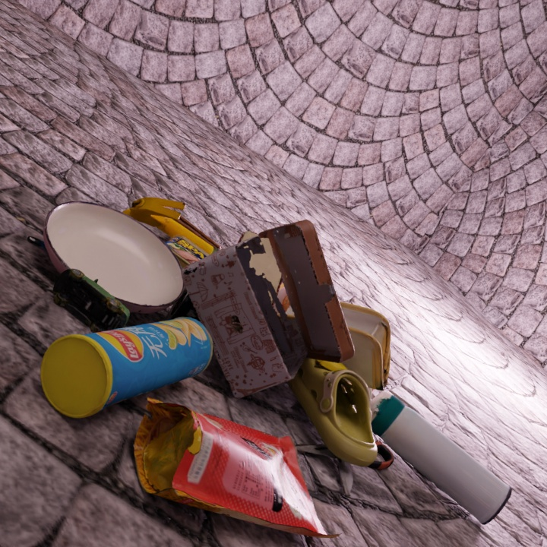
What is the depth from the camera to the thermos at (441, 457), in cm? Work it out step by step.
Opposite edges: (370, 401), (502, 509)
True size across the view ≈ 24.4 cm
Size in the image = √((502 − 370)² + (509 − 401)²) = 171 px
Focal length ≈ 700 px
Distance from the camera = focal length × true size / size in the image = 700 × 24.4 / 171 = 99.9 cm
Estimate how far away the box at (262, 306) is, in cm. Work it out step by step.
Opposite edges: (241, 241), (292, 378)
True size across the view ≈ 18.2 cm
Size in the image = √((292 − 241)² + (378 − 241)²) = 146 px
Distance from the camera = focal length × true size / size in the image = 700 × 18.2 / 146 = 87.3 cm
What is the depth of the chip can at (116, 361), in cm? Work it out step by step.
Opposite edges: (42, 388), (208, 332)
True size across the view ≈ 17.2 cm
Size in the image = √((208 − 42)² + (388 − 332)²) = 175 px
Distance from the camera = focal length × true size / size in the image = 700 × 17.2 / 175 = 68.8 cm
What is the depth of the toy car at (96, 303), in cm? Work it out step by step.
Opposite edges: (57, 276), (124, 326)
True size across the view ≈ 9.2 cm
Size in the image = √((124 − 57)² + (326 − 276)²) = 84 px
Distance from the camera = focal length × true size / size in the image = 700 × 9.2 / 84 = 76.7 cm
